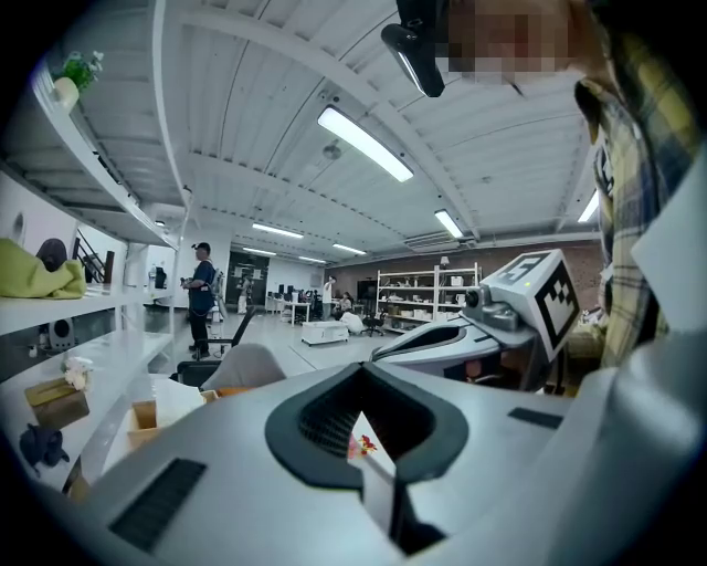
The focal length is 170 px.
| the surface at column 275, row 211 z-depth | 3.6m. |
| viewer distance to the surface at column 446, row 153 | 1.7m. |
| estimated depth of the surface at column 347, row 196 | 3.0m. |
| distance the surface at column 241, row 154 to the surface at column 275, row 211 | 1.8m. |
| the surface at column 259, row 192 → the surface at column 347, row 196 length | 1.7m. |
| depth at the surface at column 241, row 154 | 1.8m. |
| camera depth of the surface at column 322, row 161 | 2.1m. |
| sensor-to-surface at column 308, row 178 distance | 2.5m. |
